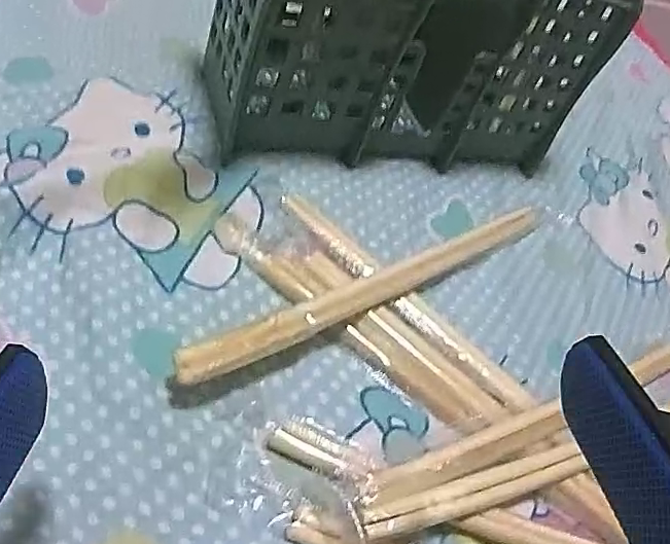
Tell me the distance from the viewpoint to the green basket seen at x=398, y=42. Give it in cm. Reply in plain English.

Close to 23.5 cm.

Tell me the distance from the viewpoint to the spot at x=139, y=406. Give it in cm. Reply in plain English.

Close to 17.8 cm.

Tell me the distance from the viewpoint to the spot at x=548, y=309. Give it in cm. Reply in plain English.

Close to 26.5 cm.

Tell me the distance from the viewpoint to the spot at x=550, y=101. Give it in cm. Reply in plain English.

Close to 29.8 cm.

Tell me the distance from the viewpoint to the spot at x=415, y=367. Give it in cm. Reply in plain English.

Close to 21.9 cm.

Tell me the distance from the viewpoint to the spot at x=1, y=332. Give it in cm. Reply in plain English.

Close to 17.3 cm.

How far is the green basket seen at x=398, y=42 from the spot at x=550, y=101 (cm)? Reply in plain English.

10.5 cm

The spot at x=548, y=309 from the spot at x=187, y=428, distance (cm)? Reply in plain English.

They're about 16.2 cm apart.

